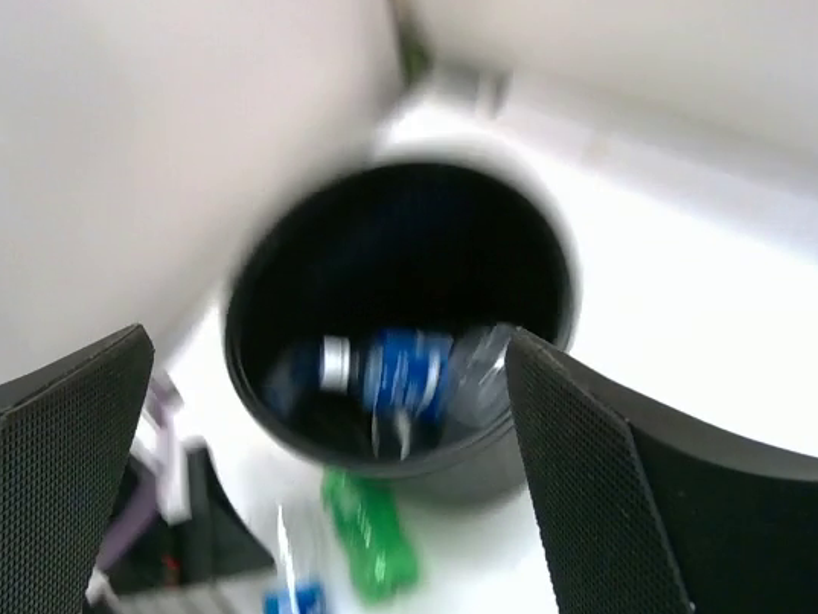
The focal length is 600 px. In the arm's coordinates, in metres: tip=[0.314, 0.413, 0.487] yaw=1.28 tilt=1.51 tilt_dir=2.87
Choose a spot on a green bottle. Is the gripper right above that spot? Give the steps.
Green bottle: at (383, 561)
Spot straight below the gripper: (520, 591)
Gap right in the picture: about -0.106 m
Gap up in the picture: about 0.020 m
Picture right, in the arm's axes = (cos(yaw), sin(yaw)) = (cos(1.28), sin(1.28)) = (0.287, 0.958)
Picture up, in the arm's axes = (-sin(yaw), cos(yaw)) = (-0.958, 0.287)
Move = gap right * picture right + gap up * picture up = -0.106 * (0.287, 0.958) + 0.020 * (-0.958, 0.287) = (-0.050, -0.096) m
New position = tip + move = (0.314, 0.413) + (-0.050, -0.096) = (0.264, 0.317) m
Length of the move = sqrt((-0.050)^2 + (-0.096)^2) = 0.108 m
Lined up (within 0.02 m)? 0.108 >= 0.02, so no
